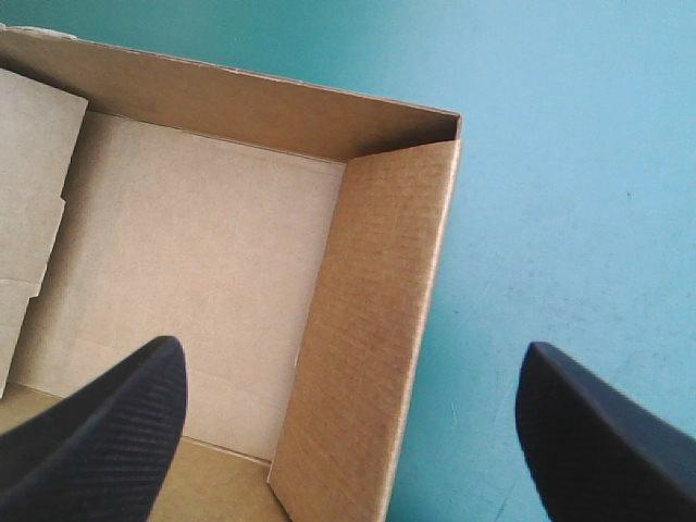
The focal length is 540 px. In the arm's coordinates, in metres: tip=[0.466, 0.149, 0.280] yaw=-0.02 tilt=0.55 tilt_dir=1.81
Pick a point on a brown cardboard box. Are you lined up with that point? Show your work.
Brown cardboard box: at (255, 218)
Where the gripper would land: (383, 356)
Error right in the image: about -0.089 m
Error up in the image: about 0.077 m
Image right, in the arm's axes = (cos(yaw), sin(yaw)) = (cos(-0.02), sin(-0.02)) = (1.000, -0.020)
Image up, in the arm's axes = (-sin(yaw), cos(yaw)) = (0.020, 1.000)
Move = error right * image right + error up * image up = -0.089 * (1.000, -0.020) + 0.077 * (0.020, 1.000) = (-0.087, 0.079) m
New position = tip + move = (0.466, 0.149) + (-0.087, 0.079) = (0.379, 0.228) m
Distance to move = sqrt((-0.087)^2 + 0.079^2) = 0.118 m
Lined up (within 0.02 m)? 0.118 >= 0.02, so no
